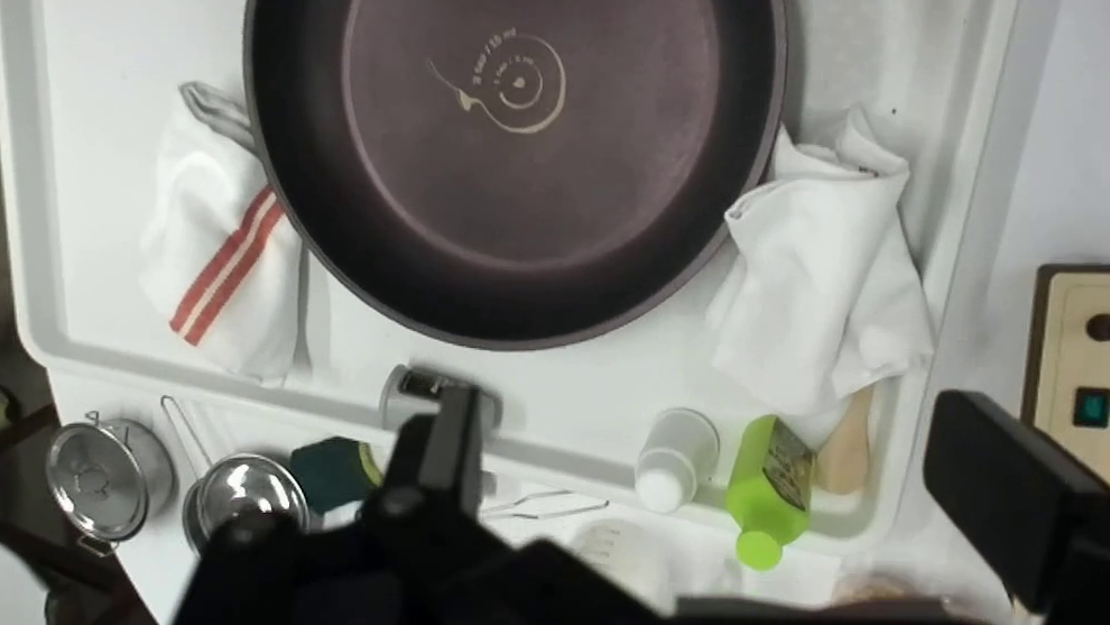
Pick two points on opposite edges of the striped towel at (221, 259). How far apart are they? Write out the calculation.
Actual span ≈ 14.9 cm
Edge pixels: (215, 363), (229, 139)
Span in pixels = √((229 − 215)² + (363 − 139)²) = 224 px
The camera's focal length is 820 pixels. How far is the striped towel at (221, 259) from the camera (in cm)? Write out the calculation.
Distance from the camera = focal length × actual span ÷ span in pixels = 820 × 14.9 ÷ 224 = 54.5 cm
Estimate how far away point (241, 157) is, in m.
0.52
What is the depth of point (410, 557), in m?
0.10
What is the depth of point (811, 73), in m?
0.45
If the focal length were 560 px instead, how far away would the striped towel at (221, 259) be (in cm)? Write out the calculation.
Distance from the camera = focal length × actual span ÷ span in pixels = 560 × 14.9 ÷ 224 = 37.2 cm
